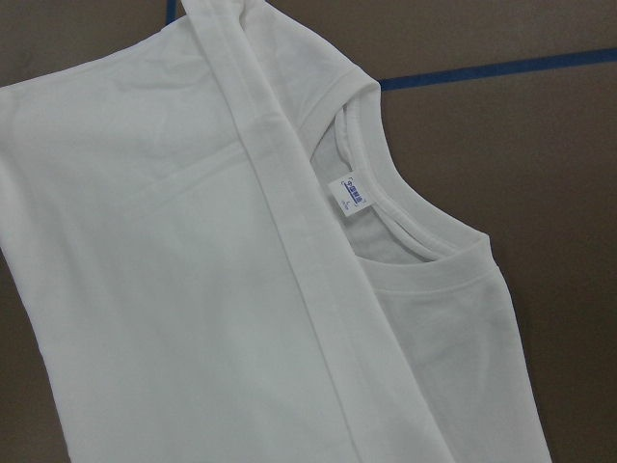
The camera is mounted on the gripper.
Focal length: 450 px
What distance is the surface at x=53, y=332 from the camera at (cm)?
~37.6 cm
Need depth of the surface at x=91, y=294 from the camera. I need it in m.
~0.375 m
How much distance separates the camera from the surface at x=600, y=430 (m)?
~0.270 m
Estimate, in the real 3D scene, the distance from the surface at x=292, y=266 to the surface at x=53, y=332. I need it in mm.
~216 mm
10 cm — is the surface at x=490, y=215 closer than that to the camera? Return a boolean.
false
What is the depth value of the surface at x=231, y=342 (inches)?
~13.2 in
